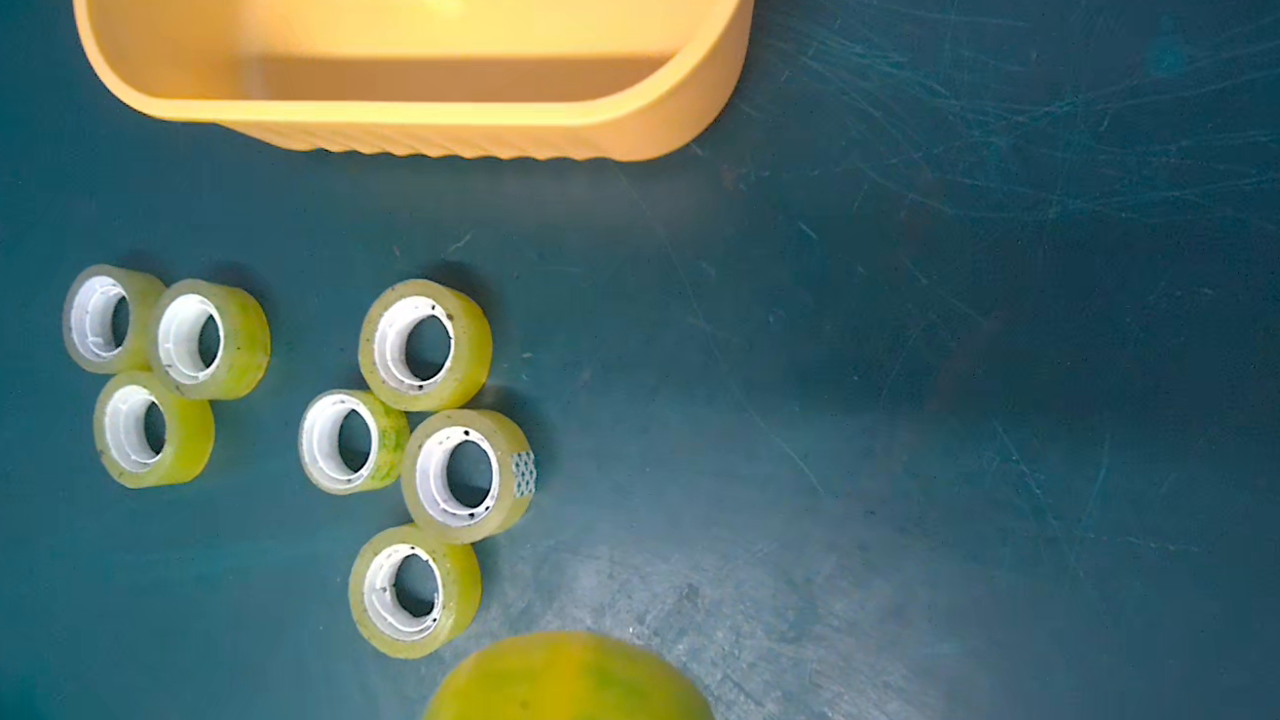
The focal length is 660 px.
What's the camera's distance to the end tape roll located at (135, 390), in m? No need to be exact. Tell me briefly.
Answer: The end tape roll located at (135, 390) appears at a camera distance of 0.29 meters.
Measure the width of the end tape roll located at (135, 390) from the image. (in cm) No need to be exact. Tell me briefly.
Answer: For the end tape roll located at (135, 390), the width is 5 centimeters.
